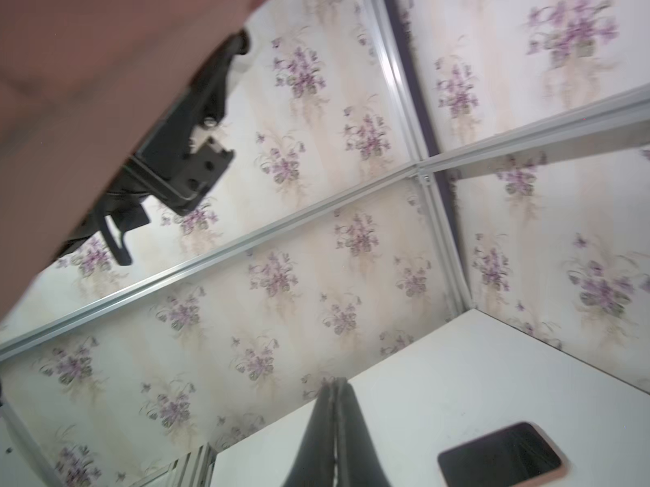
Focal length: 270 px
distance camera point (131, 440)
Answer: 638 millimetres
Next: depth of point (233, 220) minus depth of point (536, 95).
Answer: 197 millimetres
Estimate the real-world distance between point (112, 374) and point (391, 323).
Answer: 674 millimetres
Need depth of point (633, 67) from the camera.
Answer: 327 millimetres
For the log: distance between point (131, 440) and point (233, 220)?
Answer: 527 millimetres
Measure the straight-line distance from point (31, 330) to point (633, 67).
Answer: 1080 millimetres
